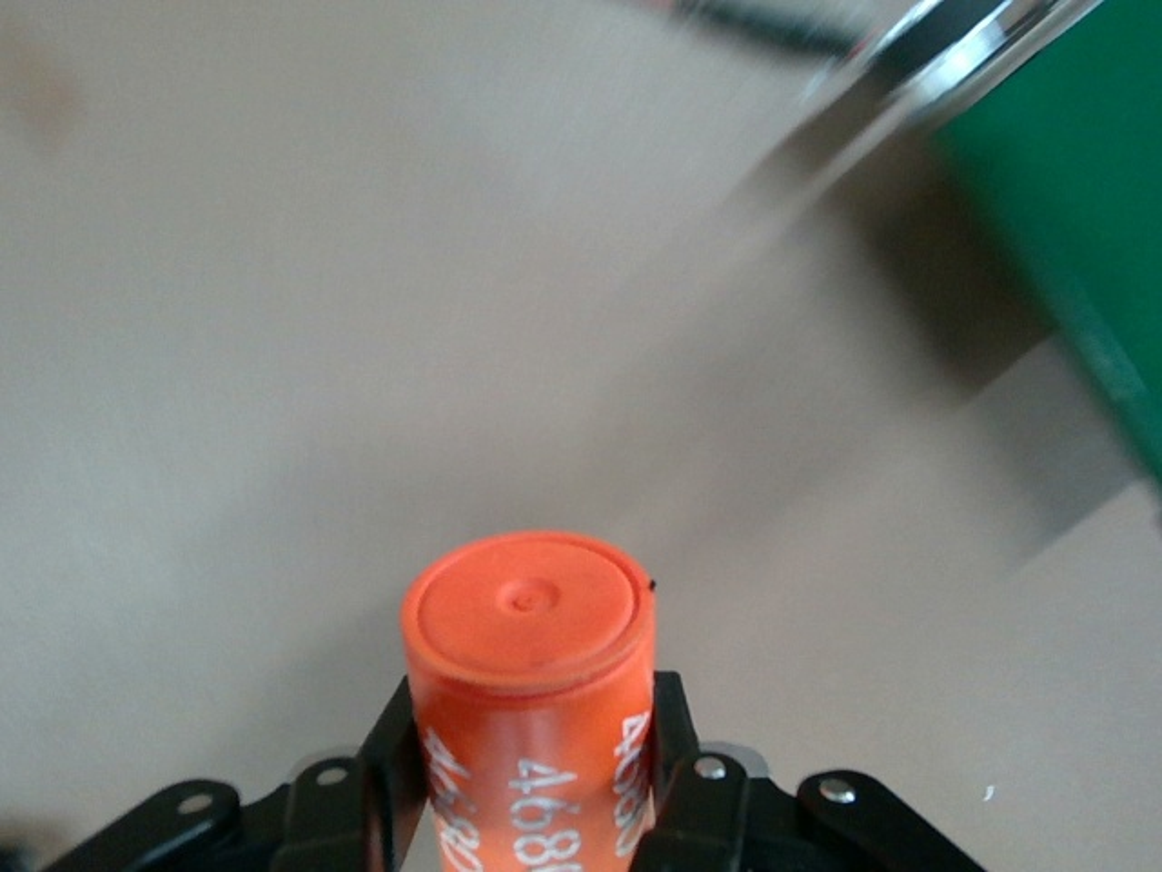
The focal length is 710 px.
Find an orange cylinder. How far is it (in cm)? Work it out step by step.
Location: (527, 625)
Edges: (414, 702), (650, 702)
Size in pixels = 650 − 414 = 236 px
Physical size ≈ 4.1 cm
Depth = focal length × physical size ÷ size in pixels = 710 × 4.1 ÷ 236 = 12.3 cm
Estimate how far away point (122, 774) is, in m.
0.259
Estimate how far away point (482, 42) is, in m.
0.215
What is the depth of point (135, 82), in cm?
20.9
